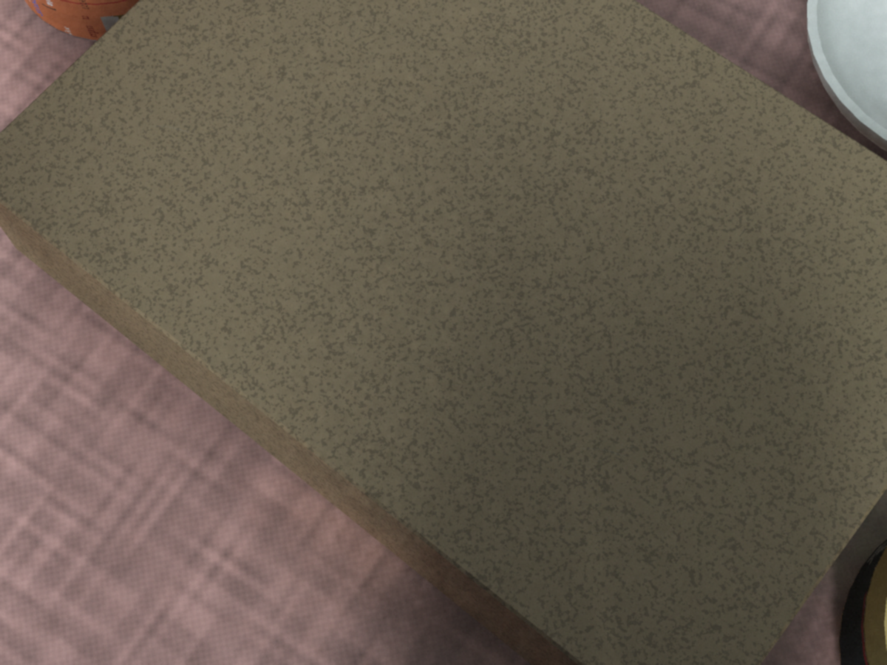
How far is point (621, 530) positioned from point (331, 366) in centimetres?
8.6

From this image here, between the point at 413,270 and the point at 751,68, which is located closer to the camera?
the point at 413,270

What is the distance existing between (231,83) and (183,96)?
0.014m

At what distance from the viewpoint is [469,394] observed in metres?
0.359

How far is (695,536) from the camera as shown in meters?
0.343

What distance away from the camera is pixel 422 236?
1.234ft

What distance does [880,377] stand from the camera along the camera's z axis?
14.09 inches

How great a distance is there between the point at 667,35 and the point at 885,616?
0.566 feet

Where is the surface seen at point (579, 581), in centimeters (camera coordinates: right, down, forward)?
(3.4, 6.1, 34.0)

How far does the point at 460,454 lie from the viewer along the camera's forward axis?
0.353 m

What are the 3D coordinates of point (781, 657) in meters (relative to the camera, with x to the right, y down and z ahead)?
(0.094, 0.091, 0.383)

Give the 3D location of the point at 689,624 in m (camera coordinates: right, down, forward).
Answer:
(0.060, 0.071, 0.335)

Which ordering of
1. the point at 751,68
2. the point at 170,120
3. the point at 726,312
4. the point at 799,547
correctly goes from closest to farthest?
the point at 799,547
the point at 726,312
the point at 170,120
the point at 751,68

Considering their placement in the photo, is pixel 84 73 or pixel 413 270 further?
pixel 84 73

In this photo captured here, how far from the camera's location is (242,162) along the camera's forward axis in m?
0.386

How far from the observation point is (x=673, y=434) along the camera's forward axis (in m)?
0.353

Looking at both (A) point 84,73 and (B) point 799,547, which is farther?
(A) point 84,73

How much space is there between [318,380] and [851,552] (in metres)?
0.161

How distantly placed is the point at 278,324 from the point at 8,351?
0.347ft

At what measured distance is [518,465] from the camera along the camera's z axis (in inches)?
13.83

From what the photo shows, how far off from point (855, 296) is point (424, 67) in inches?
5.37

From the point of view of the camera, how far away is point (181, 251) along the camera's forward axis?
0.376 metres

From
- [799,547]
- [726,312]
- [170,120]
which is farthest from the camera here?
[170,120]
